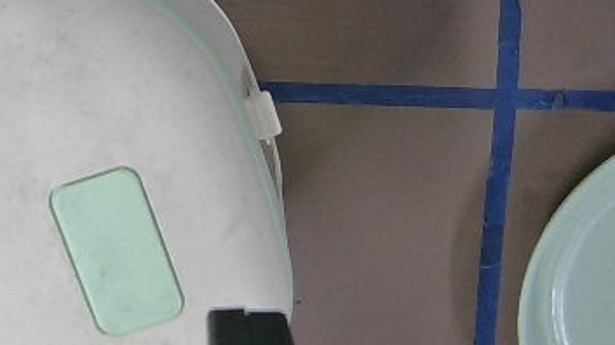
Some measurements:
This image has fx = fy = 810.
Input: Not the length, the width: how wide is the mint-green button? Roughly is fine. Tell me briefly.
Output: 1 inch or so.
